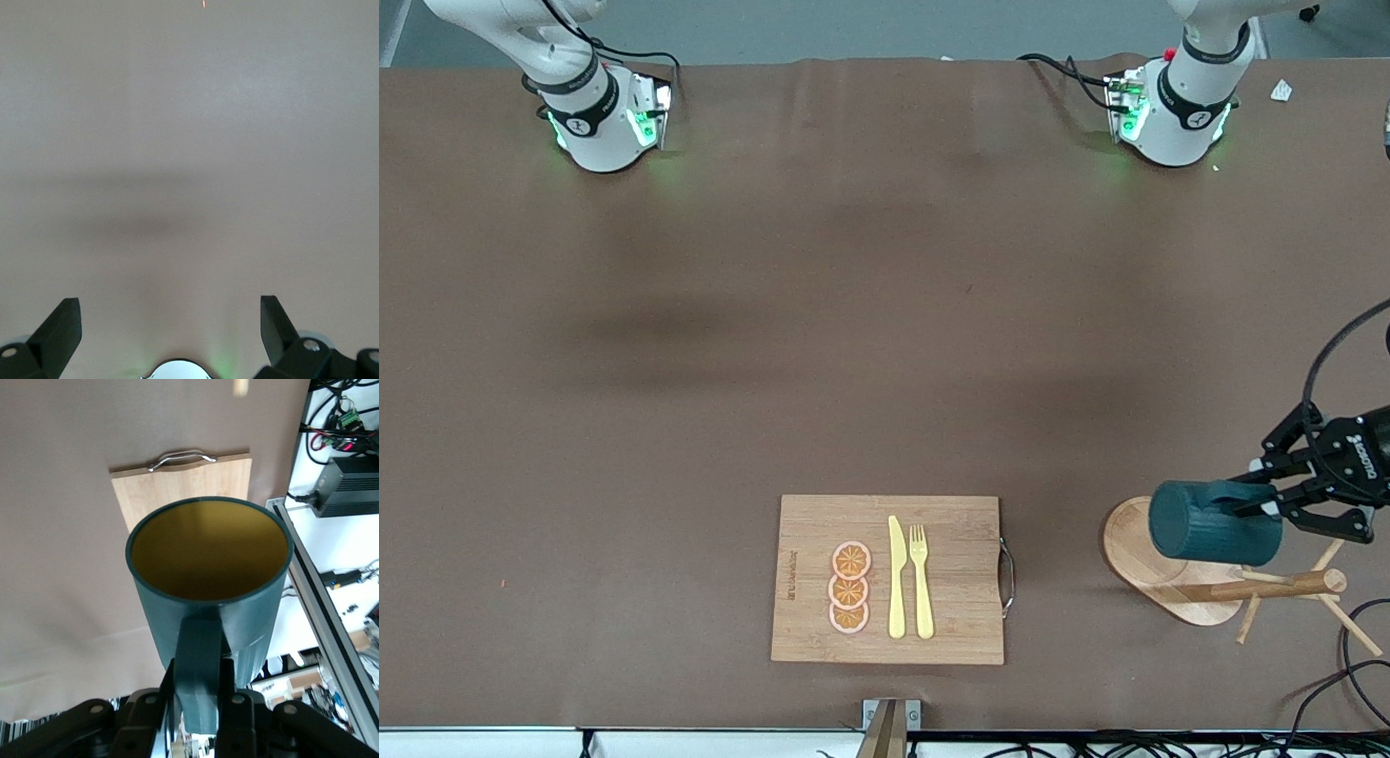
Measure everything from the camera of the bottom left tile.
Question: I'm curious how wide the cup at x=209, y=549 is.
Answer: 7.0cm

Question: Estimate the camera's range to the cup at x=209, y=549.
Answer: 19.8cm

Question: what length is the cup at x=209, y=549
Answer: 11.2cm

